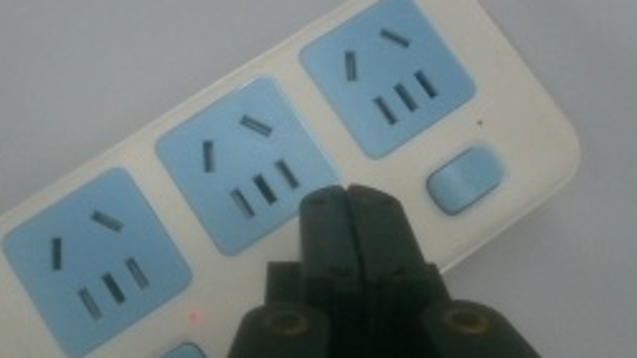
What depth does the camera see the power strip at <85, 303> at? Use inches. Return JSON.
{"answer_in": 5.0}
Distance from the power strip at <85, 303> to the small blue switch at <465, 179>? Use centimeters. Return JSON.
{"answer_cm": 9.5}
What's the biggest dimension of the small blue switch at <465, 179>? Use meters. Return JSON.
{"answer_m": 0.019}
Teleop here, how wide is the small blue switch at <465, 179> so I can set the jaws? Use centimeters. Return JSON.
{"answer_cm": 1.1}
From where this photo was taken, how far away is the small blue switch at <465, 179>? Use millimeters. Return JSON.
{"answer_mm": 135}
